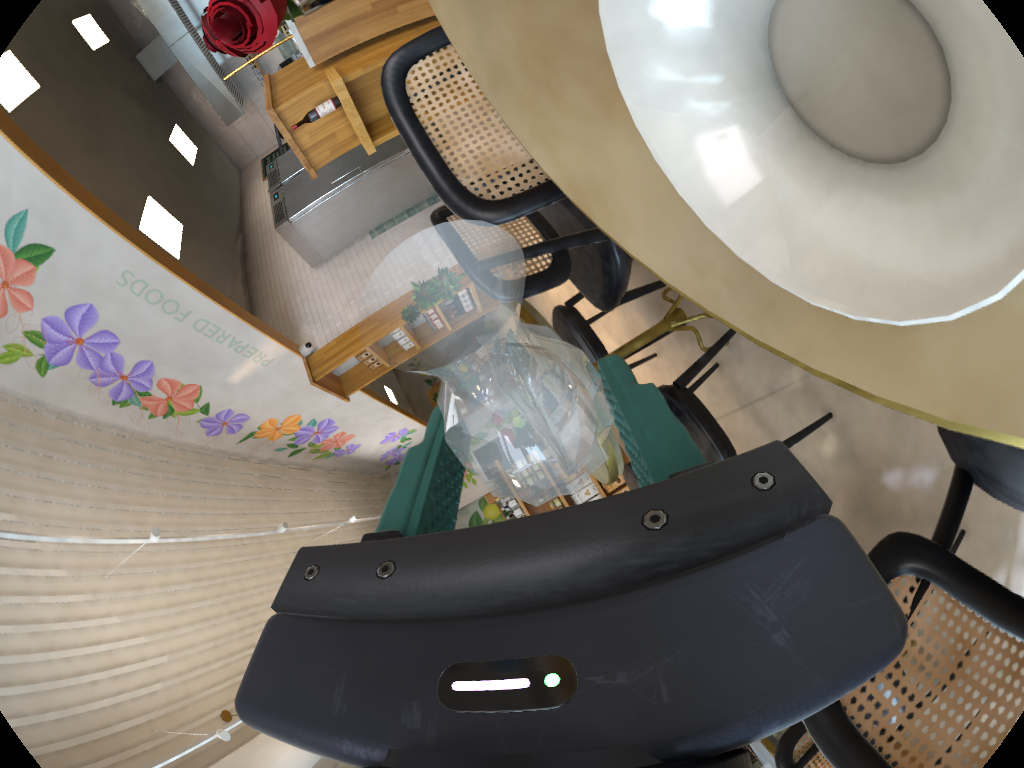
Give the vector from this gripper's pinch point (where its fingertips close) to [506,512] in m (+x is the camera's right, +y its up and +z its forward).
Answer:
(-0.156, -3.458, 9.310)

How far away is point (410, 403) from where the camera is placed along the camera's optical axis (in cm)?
981.2

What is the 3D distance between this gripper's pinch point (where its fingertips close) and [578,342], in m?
1.449

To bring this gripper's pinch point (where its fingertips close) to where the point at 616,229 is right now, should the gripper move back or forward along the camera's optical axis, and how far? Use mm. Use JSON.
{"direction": "forward", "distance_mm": 123}

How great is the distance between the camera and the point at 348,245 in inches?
148.20

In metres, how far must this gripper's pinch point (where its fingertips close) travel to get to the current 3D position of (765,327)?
0.149

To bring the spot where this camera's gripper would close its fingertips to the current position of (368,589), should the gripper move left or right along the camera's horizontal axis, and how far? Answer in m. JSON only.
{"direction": "left", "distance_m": 0.035}

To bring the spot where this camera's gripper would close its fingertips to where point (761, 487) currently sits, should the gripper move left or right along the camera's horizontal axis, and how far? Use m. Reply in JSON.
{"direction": "right", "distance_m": 0.034}

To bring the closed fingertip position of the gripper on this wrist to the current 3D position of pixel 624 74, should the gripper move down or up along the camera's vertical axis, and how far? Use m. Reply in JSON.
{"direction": "up", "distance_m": 0.119}

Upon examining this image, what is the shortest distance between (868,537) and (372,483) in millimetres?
8704

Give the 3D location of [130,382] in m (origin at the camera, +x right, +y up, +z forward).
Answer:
(-3.310, 0.013, 1.935)

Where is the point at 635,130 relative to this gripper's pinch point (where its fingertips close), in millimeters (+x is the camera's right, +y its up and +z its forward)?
(68, 163, 27)

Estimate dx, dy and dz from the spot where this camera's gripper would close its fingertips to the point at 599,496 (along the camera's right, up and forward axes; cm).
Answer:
(91.3, -117.7, 350.5)

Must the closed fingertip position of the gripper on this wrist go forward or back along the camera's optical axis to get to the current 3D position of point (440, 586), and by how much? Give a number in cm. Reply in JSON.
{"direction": "back", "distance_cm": 9.7}

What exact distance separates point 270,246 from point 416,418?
4.102m

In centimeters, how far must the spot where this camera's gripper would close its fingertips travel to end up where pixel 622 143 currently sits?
18.5

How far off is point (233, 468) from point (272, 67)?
6.333 meters

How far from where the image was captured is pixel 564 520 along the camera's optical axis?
6.1 cm

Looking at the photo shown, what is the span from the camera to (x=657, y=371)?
2.043 metres

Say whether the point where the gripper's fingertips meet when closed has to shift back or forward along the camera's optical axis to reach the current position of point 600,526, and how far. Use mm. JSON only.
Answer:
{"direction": "back", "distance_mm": 95}
